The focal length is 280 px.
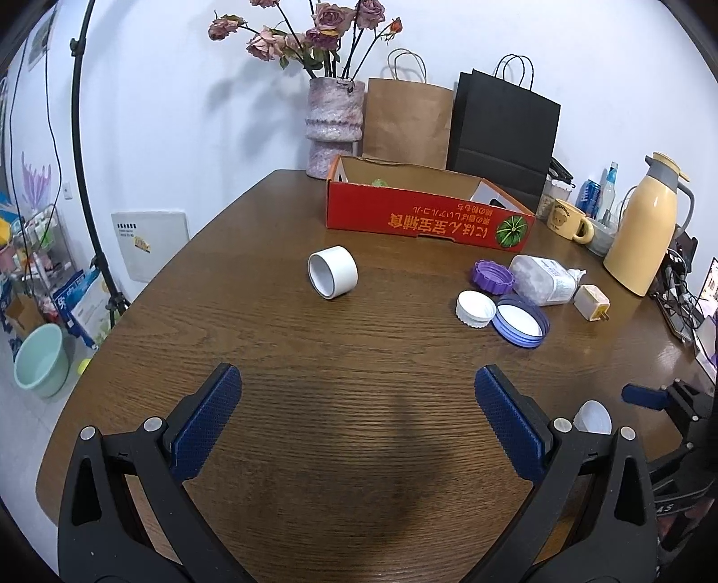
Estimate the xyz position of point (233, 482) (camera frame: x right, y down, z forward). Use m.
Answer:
(-0.071, 0.112, 0.115)

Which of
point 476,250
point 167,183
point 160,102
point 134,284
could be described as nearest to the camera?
point 476,250

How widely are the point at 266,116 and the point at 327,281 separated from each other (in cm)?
58.1

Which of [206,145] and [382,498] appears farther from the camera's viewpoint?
[206,145]

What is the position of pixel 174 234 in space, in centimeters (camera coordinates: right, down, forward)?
(-62.4, -16.9, 78.2)

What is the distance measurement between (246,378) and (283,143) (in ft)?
2.08

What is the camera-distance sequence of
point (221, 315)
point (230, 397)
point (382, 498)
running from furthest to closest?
point (221, 315)
point (382, 498)
point (230, 397)

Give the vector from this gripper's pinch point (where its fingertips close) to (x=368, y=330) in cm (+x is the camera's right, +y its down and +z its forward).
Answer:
(0.9, 0.4, 9.9)

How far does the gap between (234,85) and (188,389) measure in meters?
0.73

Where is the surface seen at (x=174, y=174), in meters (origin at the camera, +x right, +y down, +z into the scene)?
(-0.564, -0.340, 0.668)

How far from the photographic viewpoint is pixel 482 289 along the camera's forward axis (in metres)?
0.29

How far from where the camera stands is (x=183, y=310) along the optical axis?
0.22 metres

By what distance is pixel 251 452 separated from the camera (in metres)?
0.13

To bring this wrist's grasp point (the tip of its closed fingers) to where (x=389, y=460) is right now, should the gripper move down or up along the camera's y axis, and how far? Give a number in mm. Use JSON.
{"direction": "down", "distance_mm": 71}

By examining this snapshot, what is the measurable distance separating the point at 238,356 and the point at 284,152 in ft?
2.01

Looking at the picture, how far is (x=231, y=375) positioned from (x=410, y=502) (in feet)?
0.39

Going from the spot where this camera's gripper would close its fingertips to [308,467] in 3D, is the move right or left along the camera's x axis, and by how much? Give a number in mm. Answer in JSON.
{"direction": "left", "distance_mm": 28}

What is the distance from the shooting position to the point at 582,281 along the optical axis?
35.6 centimetres

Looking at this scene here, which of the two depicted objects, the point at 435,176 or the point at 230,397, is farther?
the point at 435,176

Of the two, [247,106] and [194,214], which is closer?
[247,106]

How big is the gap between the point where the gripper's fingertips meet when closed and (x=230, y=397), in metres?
0.06

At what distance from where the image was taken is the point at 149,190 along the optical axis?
0.69 meters

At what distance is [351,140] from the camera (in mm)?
528

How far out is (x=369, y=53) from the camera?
1.599ft

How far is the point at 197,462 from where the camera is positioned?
2.37 inches

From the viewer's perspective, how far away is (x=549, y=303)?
0.27 metres

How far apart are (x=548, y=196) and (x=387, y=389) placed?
674mm
